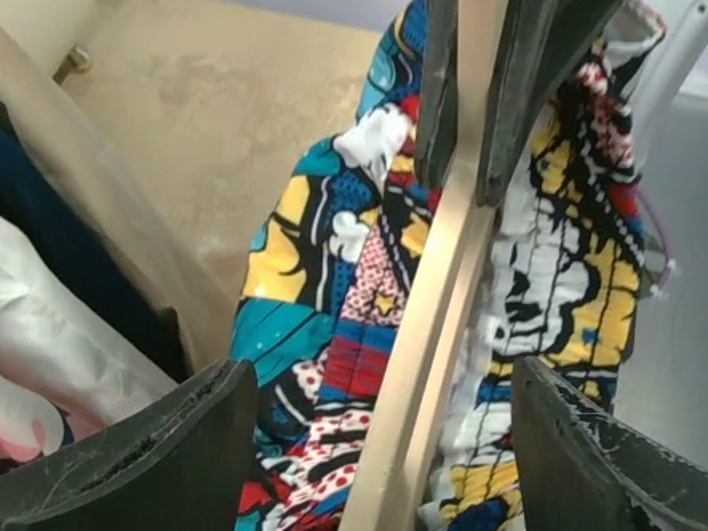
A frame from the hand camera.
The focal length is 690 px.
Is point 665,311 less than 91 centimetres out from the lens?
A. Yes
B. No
A
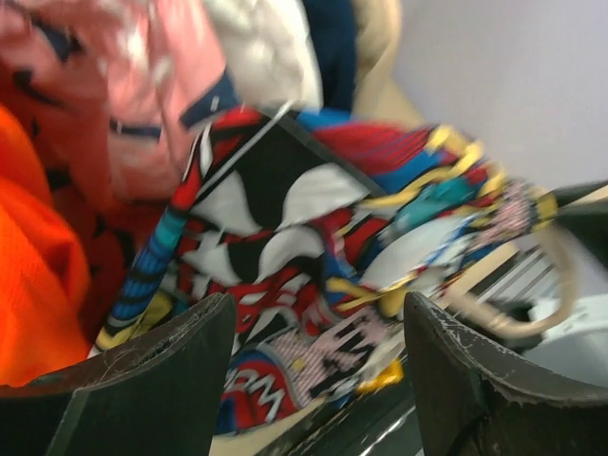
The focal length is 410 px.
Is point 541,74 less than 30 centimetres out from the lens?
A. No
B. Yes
A
